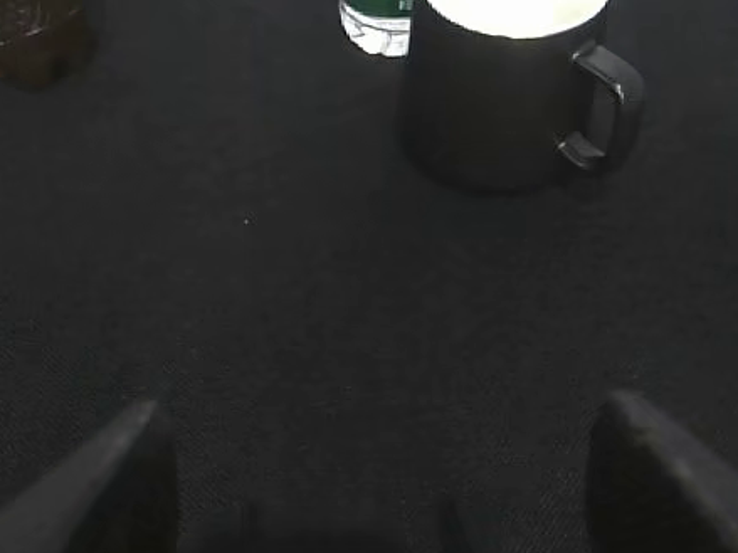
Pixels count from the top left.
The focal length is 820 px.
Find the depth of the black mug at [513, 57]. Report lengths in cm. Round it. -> I'd estimate 30 cm.
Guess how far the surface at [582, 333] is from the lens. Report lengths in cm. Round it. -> Looks like 31 cm.
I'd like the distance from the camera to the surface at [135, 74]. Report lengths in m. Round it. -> 0.41 m.
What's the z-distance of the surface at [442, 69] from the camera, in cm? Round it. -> 32 cm, roughly.
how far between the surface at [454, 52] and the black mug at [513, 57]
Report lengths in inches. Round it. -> The distance is about 1 in.
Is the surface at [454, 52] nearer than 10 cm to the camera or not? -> No.
